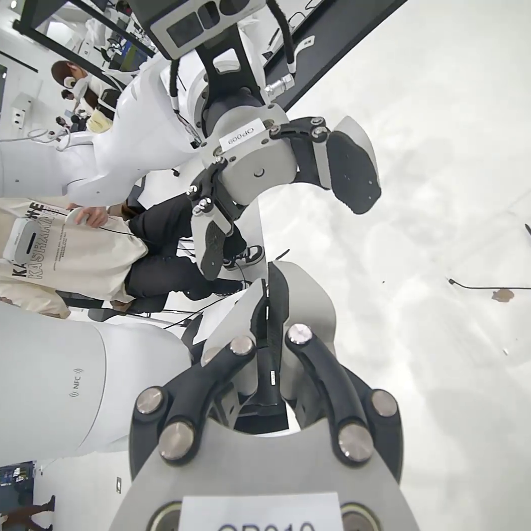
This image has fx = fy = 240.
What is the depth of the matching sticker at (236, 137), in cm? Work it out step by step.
Physical size ~ 3.5 cm
Endpoints: (220, 146), (263, 123)
Apparent size = sqrt((263 - 220)**2 + (146 - 123)**2) = 49 px
Distance from the camera = focal length * physical size / apparent size = 240 * 3.5 / 49 = 17.1 cm
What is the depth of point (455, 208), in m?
0.22
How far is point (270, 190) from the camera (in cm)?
41.6
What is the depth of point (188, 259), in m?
0.87
